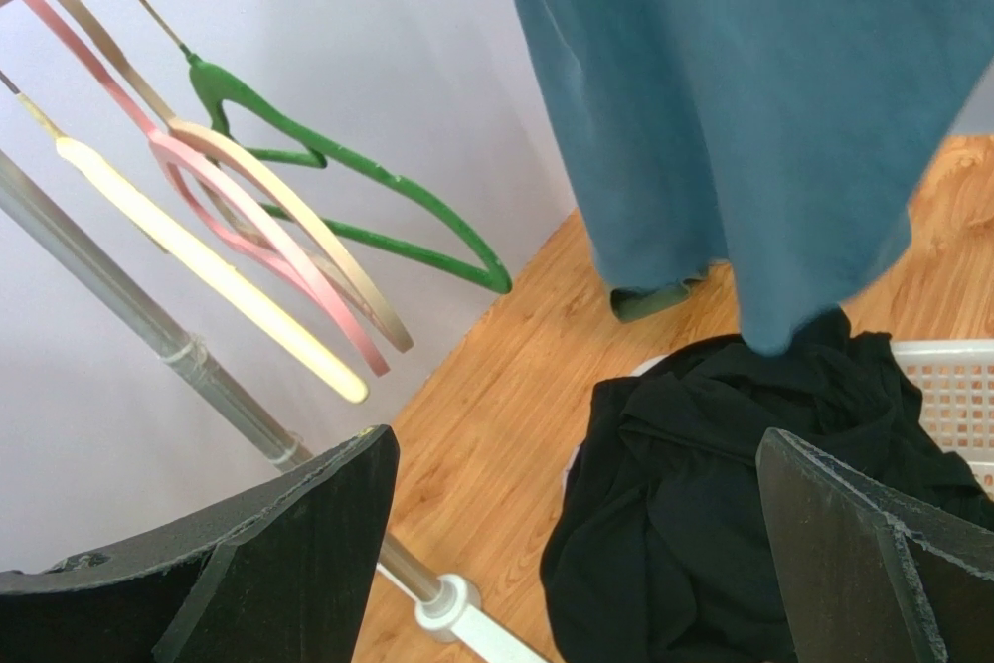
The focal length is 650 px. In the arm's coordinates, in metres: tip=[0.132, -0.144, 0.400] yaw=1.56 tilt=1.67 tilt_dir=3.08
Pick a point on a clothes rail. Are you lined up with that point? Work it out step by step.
Clothes rail: pixel (114, 286)
Spot straight below the gripper: below the picture
Error right in the picture ≈ -0.285 m
Error up in the picture ≈ 0.197 m
Picture right, in the arm's axes = (cos(yaw), sin(yaw)) = (cos(1.56), sin(1.56)) = (0.011, 1.000)
Picture up, in the arm's axes = (-sin(yaw), cos(yaw)) = (-1.000, 0.011)
Move = error right × picture right + error up × picture up = -0.285 × (0.011, 1.000) + 0.197 × (-1.000, 0.011) = (-0.200, -0.283) m
New position = tip + move = (0.132, -0.144) + (-0.200, -0.283) = (-0.068, -0.427) m
Length of the move = √((-0.200)² + (-0.283)²) = 0.347 m
Lined up (within 0.02 m)? 0.347 ≥ 0.02, so no
